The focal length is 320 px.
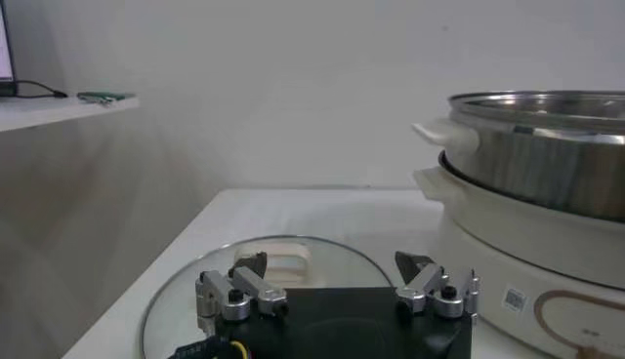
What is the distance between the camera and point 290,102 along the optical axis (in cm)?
65.9

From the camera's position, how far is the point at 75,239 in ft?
2.631

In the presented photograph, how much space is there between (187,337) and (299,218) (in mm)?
286

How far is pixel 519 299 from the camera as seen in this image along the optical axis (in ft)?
0.955

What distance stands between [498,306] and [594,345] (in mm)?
71

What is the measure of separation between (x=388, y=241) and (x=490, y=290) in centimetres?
19.4

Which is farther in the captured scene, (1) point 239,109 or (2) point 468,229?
(1) point 239,109

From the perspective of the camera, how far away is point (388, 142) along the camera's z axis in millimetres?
674

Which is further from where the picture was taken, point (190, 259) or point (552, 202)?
point (190, 259)

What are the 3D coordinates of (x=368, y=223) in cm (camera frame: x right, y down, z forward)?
(9.1, 7.1, 55.2)

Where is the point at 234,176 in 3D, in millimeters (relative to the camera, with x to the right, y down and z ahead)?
(-181, -15, 721)

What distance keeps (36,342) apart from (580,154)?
1321mm

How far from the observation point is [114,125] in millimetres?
698

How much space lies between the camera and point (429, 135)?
318 mm

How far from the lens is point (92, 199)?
2.501 feet

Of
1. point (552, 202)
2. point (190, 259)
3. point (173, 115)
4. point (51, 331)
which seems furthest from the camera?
point (51, 331)

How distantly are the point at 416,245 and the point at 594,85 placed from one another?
492mm

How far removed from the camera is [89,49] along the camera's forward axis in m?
0.648

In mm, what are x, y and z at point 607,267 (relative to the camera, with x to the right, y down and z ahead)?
(222, 65, 241)

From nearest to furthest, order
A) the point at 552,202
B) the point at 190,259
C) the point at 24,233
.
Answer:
the point at 552,202, the point at 190,259, the point at 24,233

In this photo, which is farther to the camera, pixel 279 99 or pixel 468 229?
pixel 279 99

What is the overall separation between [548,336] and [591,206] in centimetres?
12.6

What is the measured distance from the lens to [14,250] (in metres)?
0.824
